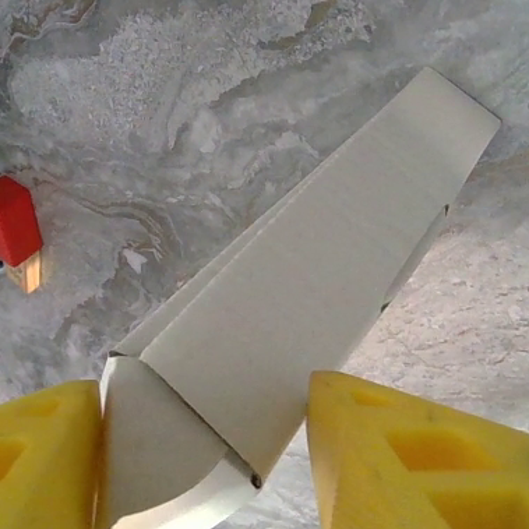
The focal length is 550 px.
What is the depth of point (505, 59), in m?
0.15
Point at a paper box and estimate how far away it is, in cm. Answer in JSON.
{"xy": [205, 384], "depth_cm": 9.4}
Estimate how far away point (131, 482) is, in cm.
8.5
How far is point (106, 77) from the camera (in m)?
0.27
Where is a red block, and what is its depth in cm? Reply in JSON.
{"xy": [4, 203], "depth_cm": 38.1}
